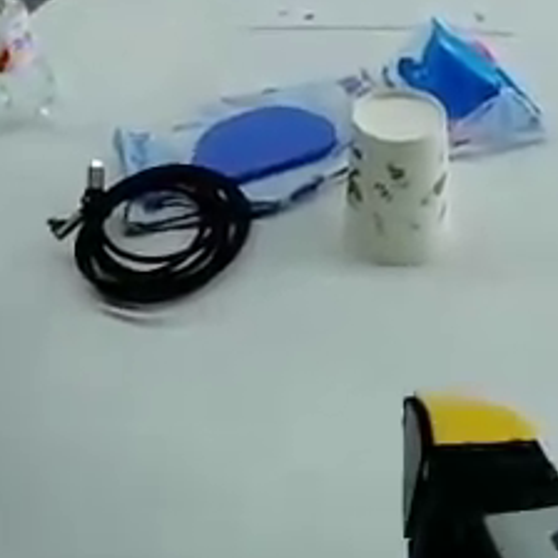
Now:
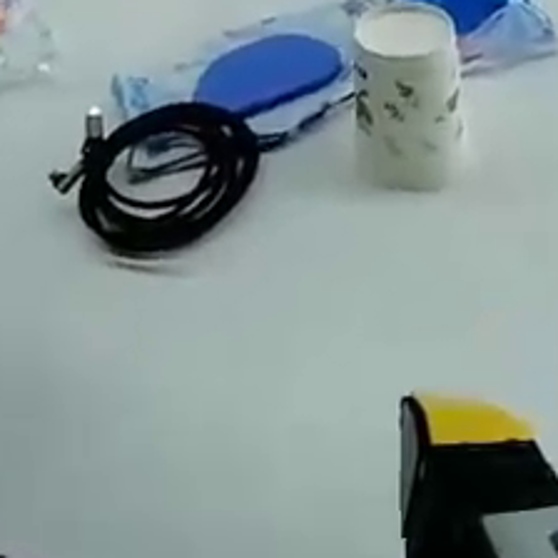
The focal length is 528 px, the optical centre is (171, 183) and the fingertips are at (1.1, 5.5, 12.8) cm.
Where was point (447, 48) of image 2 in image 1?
[437, 135]
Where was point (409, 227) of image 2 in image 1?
[394, 299]
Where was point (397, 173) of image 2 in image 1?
[382, 248]
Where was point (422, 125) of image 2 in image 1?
[409, 206]
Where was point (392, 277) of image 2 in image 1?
[371, 345]
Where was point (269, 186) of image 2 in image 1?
[260, 251]
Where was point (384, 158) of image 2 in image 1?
[371, 234]
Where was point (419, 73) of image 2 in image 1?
[410, 157]
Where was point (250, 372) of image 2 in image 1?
[233, 424]
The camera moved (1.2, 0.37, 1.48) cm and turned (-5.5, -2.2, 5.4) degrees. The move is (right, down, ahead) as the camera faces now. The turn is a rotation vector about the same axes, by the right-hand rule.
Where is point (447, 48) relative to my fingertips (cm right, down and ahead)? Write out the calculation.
Same point in image 1: (437, 135)
Lens distortion: too large to triangulate
Estimated depth ≈ 21.9 cm
Right of the camera ≈ 13.0 cm
Down from the camera ≈ -6.3 cm
From the fingertips = (right, down, depth) - fingertips = (13.0, -6.3, 21.9) - (1.1, 5.5, 12.8) = (11.9, -11.8, 9.1) cm
Between the fingers? no
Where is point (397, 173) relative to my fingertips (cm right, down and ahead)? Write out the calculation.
Same point in image 1: (382, 248)
Lens distortion: significant, but it mostly cancels in the depth
With the camera's turn undone = (382, 248) rotated by (5.5, 2.2, -5.4) degrees = (408, 176)
Disparity in x = 408 - 397 = 11 px
Pixels from centre = 408 - 171 = 237 px
Depth = (focal length × move right - pixels from centre × move ahead) / disparity = (528 × 1.2 - 237 × 1.48) / 11 = (633.6 - 350.76) / 11 = 282.84 / 11 = 25.7 cm
Right of the camera ≈ 11.8 cm
Down from the camera ≈ -0.5 cm
From the fingertips = (right, down, depth) - fingertips = (11.8, -0.5, 25.7) - (1.1, 5.5, 12.8) = (10.7, -6.0, 12.9) cm
Between the fingers? no
